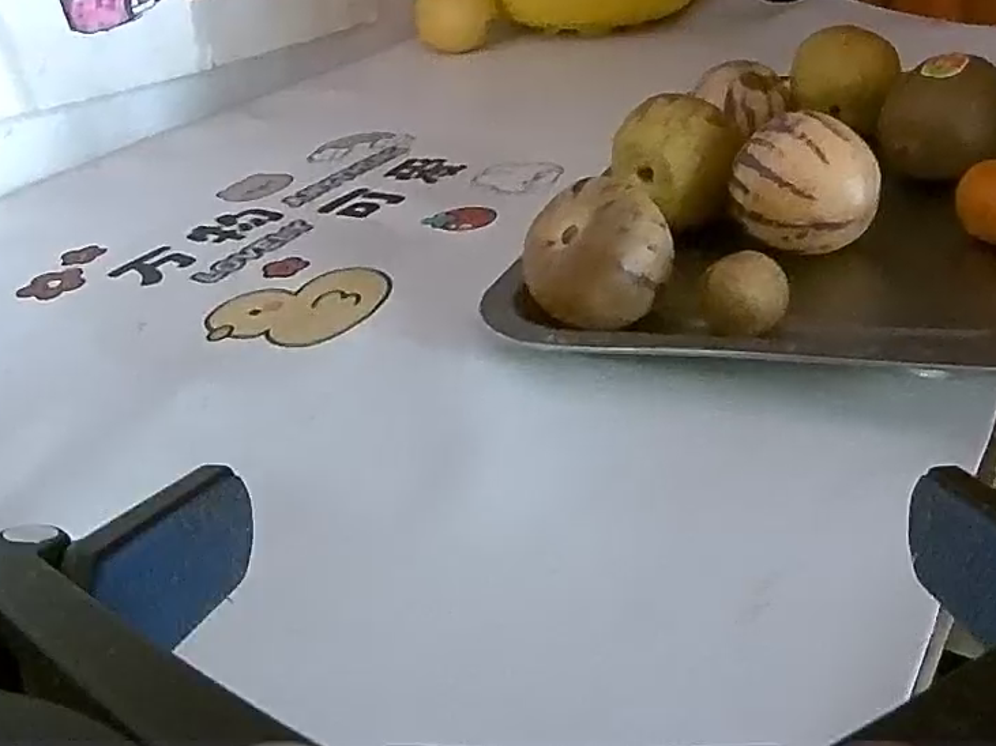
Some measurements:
To put the brown round fruit at (807, 180) where the yellow fruit at (458, 7) is, should it go right or left in the photo?
a) left
b) right
=> a
Please state whether the brown round fruit at (807, 180) is down or up from the yellow fruit at (458, 7) in the image frame.
a) up
b) down
=> b
To be centred horizontally in the shot, must the green fruit at (677, 149) move to the right or to the left?
a) right
b) left
=> b
Is the width of the brown round fruit at (807, 180) greater than 5 inches?
a) Yes
b) No
=> b
Hey, in this wrist-cam shot, is the green fruit at (677, 149) down or up from the yellow fruit at (458, 7)?
a) down
b) up
=> a
The yellow fruit at (458, 7) is staying where it is; to get the brown round fruit at (807, 180) there, must it go farther from the camera or closer to it?
a) farther
b) closer
=> a
